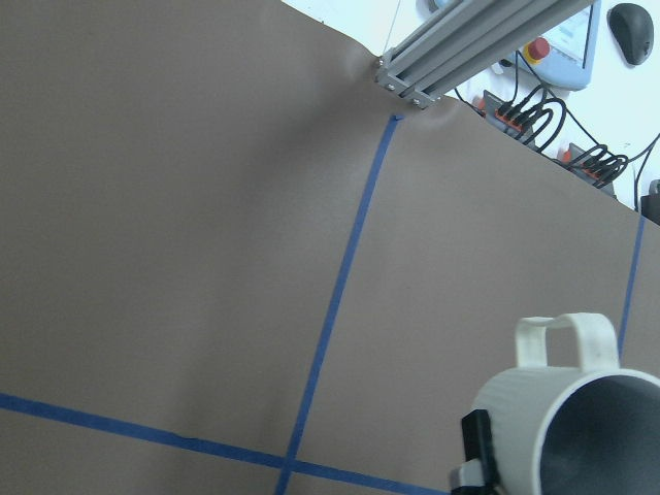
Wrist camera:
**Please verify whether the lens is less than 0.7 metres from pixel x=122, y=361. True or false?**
true

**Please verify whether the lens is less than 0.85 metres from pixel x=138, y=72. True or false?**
true

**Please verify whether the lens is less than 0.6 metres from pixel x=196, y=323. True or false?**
true

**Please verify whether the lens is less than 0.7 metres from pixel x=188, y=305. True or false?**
true

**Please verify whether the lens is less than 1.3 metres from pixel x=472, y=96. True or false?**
true

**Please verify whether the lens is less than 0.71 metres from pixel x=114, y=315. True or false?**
true

